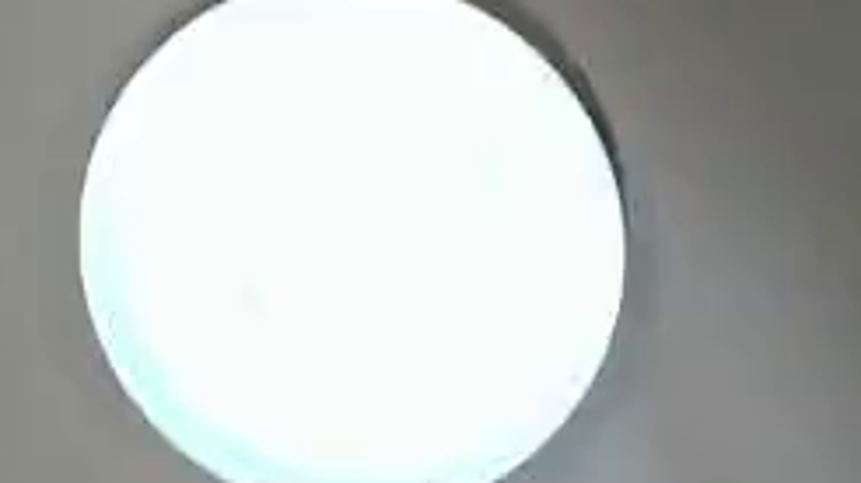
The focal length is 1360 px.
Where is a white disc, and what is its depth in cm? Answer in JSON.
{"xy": [358, 215], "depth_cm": 47.0}
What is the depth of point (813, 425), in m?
0.473
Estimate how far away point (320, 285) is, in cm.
47.5
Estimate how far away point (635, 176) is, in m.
0.464
